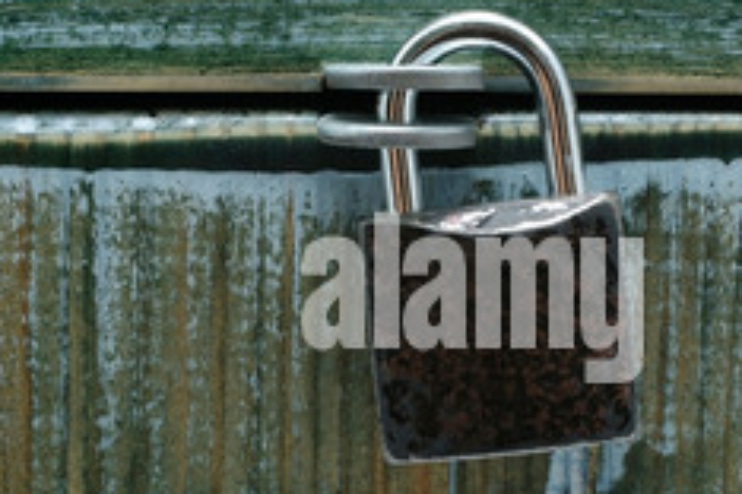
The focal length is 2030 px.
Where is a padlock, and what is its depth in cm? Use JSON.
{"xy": [499, 289], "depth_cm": 30.4}
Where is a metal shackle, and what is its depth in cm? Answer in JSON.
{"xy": [524, 61], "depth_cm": 31.3}
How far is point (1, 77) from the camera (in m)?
0.337
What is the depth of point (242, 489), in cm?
34.2
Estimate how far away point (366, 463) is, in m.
0.342
